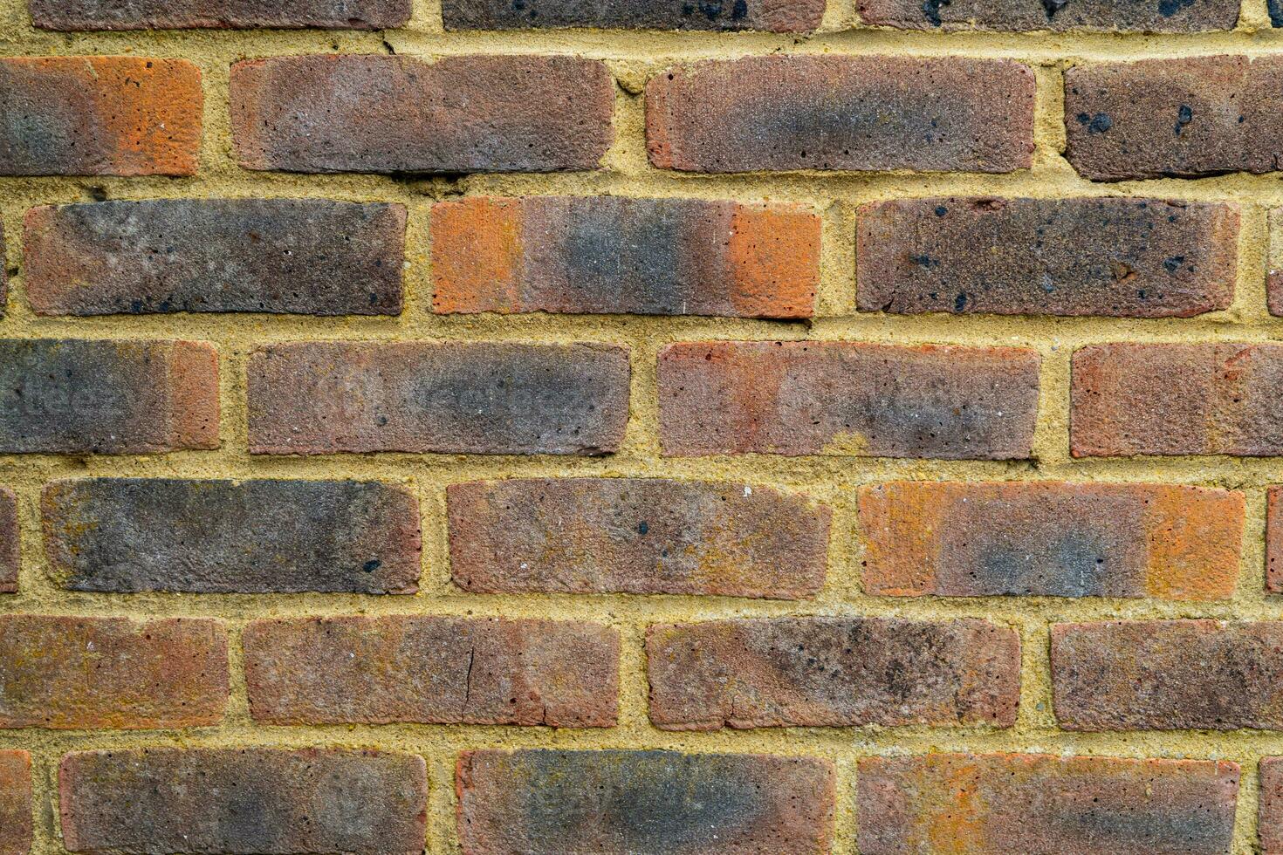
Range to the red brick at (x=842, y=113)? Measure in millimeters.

670 millimeters

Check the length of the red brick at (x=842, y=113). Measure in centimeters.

21.3 centimeters

